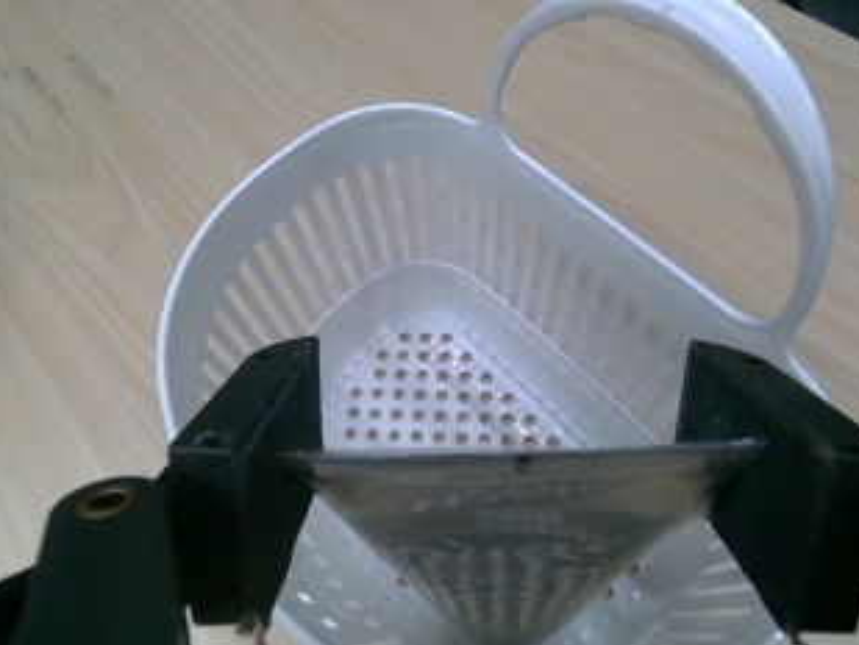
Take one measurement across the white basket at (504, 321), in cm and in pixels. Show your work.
True size ~ 13.7 cm
Edge pixels: (207, 225), (832, 225)
Size in pixels = 832 - 207 = 625 px
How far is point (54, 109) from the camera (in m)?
0.331
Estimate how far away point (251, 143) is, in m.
0.310
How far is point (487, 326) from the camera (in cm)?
23.5
